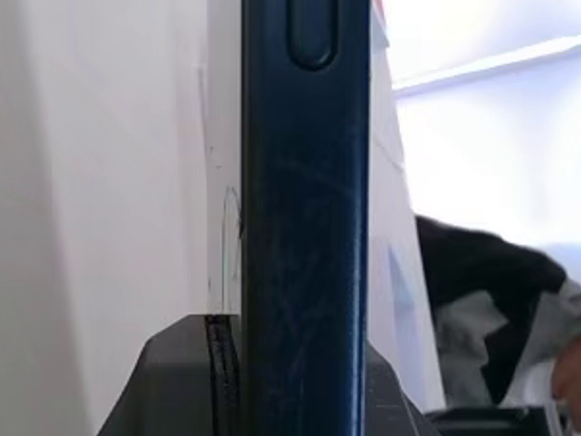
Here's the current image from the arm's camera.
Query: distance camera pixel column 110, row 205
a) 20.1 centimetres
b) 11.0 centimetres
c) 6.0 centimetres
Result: a) 20.1 centimetres
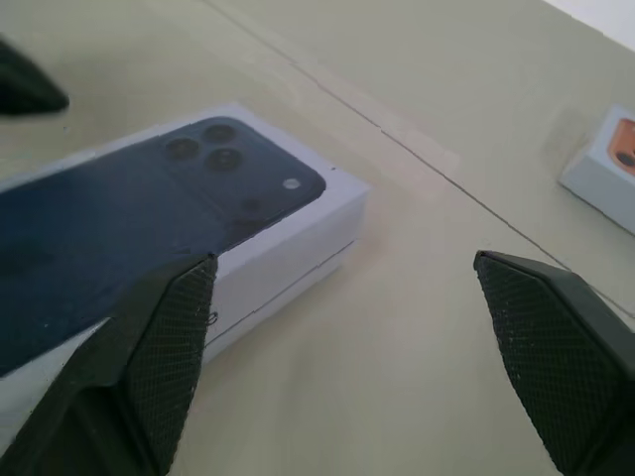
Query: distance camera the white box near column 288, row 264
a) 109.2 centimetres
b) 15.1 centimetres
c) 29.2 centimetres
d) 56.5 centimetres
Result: b) 15.1 centimetres
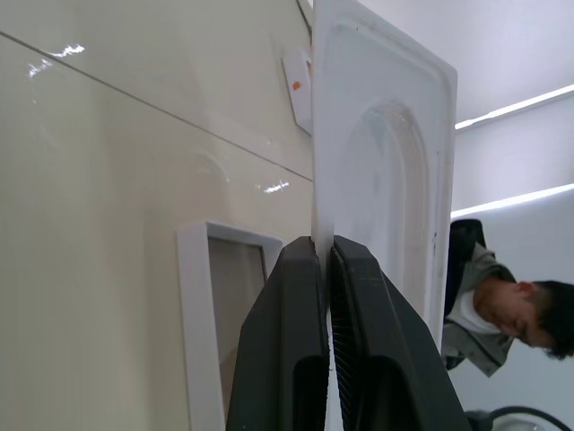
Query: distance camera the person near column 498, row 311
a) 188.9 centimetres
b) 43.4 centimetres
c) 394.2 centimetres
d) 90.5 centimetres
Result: d) 90.5 centimetres
